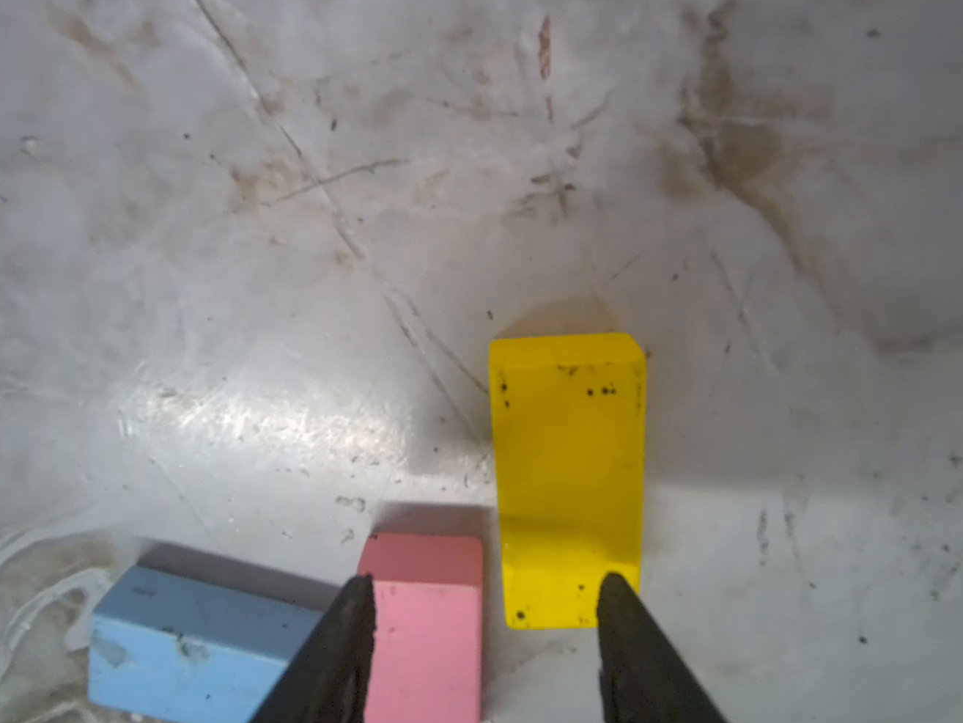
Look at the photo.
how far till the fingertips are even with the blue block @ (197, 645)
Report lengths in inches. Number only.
0.3
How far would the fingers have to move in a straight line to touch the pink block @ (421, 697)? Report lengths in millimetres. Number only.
41
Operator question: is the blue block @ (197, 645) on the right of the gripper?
no
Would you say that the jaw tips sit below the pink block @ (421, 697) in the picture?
no
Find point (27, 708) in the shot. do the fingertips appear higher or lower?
higher
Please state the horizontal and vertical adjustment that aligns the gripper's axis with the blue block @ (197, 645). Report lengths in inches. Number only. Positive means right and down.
(-2.7, 1.1)
